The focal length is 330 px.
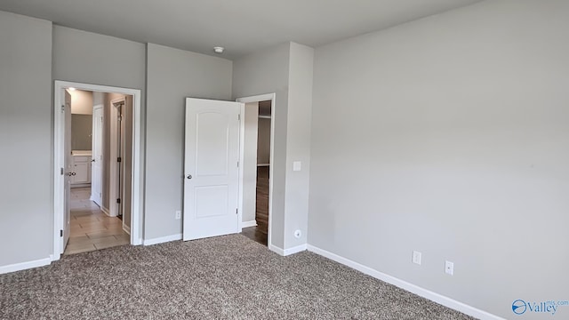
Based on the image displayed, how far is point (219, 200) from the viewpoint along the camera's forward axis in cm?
479

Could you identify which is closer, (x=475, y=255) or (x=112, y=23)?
(x=475, y=255)

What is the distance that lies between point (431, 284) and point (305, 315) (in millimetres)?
1257

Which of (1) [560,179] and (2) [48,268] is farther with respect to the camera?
(2) [48,268]

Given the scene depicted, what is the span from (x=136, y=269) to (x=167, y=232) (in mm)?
1035

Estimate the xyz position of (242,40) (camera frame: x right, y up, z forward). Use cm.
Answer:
(-52, 148, 402)

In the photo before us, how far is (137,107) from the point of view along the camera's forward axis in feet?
14.1

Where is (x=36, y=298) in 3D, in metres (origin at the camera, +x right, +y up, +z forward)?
(-2.17, -1.21, 2.85)

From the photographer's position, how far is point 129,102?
15.9 feet

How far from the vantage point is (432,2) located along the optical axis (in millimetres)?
2730

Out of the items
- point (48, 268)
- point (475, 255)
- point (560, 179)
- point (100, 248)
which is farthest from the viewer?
point (100, 248)

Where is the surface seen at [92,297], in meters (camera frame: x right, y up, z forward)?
(-1.71, -1.22, 2.91)

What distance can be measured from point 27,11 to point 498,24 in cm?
433

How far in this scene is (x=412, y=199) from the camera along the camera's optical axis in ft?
10.5

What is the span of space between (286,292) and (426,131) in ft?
6.65

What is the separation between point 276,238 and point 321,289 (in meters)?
1.16

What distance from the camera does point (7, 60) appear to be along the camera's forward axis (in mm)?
3312

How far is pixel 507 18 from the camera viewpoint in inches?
101

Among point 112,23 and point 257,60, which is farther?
point 257,60

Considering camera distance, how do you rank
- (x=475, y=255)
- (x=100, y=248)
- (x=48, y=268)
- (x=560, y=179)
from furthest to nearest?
(x=100, y=248) > (x=48, y=268) > (x=475, y=255) > (x=560, y=179)

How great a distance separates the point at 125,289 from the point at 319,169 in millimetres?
2493

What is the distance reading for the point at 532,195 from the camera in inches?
96.9

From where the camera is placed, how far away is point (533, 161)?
2457 mm
